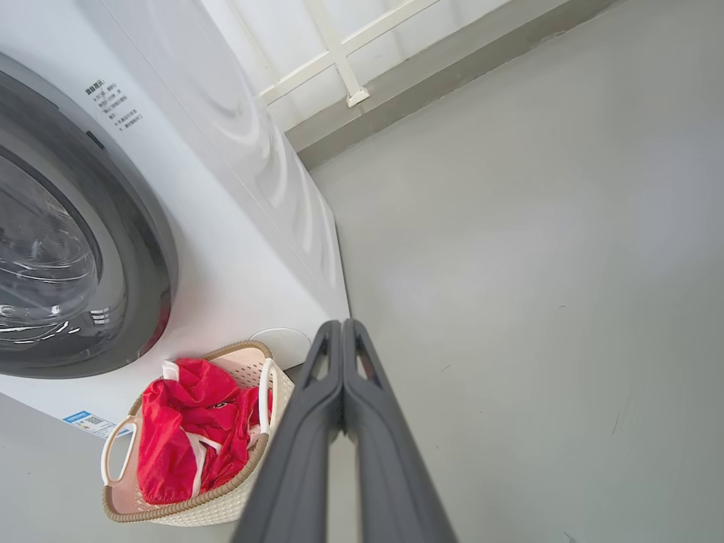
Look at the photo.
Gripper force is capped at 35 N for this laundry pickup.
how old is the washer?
Can't tell from a photo.
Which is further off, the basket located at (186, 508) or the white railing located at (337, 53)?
the white railing
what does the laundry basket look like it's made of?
It looks like molded plastic with a woven-style texture.
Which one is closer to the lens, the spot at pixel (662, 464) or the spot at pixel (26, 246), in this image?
the spot at pixel (662, 464)
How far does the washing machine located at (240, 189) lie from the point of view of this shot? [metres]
approximately 0.452m
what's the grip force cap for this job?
The grip force cap is 35 N.
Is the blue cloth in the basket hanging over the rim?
The cloth is red, not blue.
